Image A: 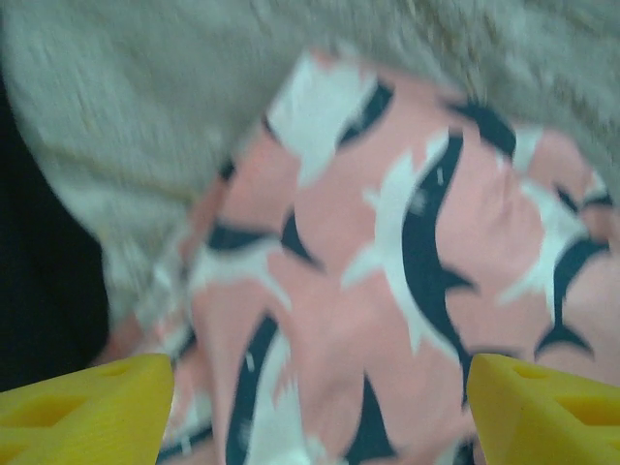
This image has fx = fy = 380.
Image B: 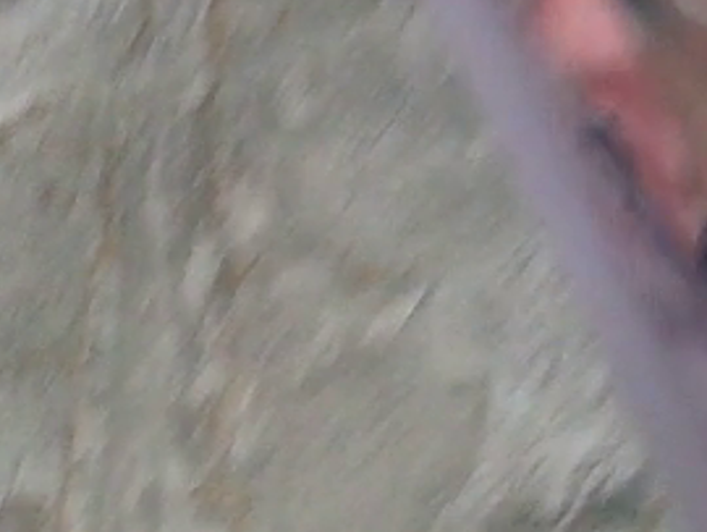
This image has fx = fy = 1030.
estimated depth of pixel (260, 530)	20.6 cm
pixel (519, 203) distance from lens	19.5 cm
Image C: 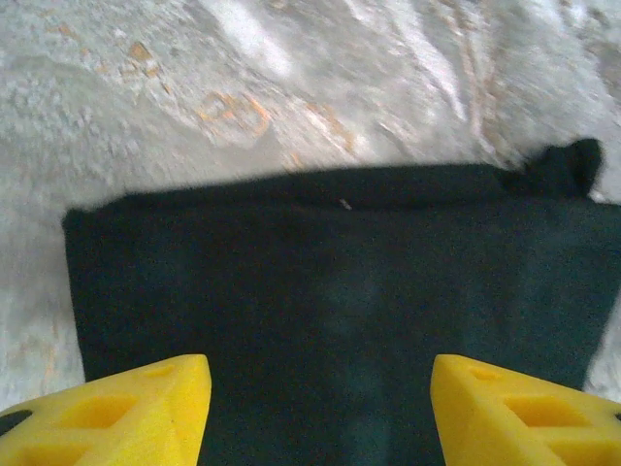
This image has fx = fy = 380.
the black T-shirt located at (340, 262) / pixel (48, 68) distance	10.0 cm
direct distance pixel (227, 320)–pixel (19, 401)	5.8 cm
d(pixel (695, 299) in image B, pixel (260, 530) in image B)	9.5 cm
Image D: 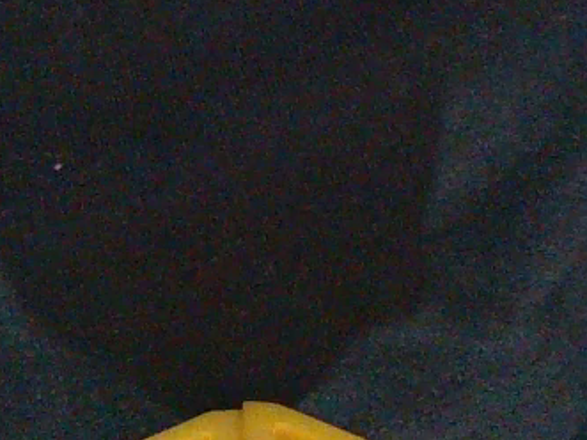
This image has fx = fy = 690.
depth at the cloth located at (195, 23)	9.4 cm
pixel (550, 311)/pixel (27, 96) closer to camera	Pixel (27, 96)
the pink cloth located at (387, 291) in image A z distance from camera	23.1 cm
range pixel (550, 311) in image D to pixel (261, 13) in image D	6.4 cm
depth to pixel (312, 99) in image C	13.1 cm
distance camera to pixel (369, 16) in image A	26.9 cm
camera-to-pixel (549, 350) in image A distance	25.2 cm
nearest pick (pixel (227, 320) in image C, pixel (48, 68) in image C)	Pixel (48, 68) in image C
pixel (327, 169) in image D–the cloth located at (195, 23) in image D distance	2.8 cm
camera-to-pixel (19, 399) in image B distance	23.2 cm
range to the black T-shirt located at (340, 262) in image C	13.6 cm
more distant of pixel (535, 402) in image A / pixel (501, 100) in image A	Pixel (501, 100) in image A
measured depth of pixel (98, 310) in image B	22.7 cm
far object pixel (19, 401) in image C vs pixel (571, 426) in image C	Pixel (19, 401) in image C
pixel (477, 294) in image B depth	19.6 cm
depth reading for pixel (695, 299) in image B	17.9 cm
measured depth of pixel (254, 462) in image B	20.8 cm
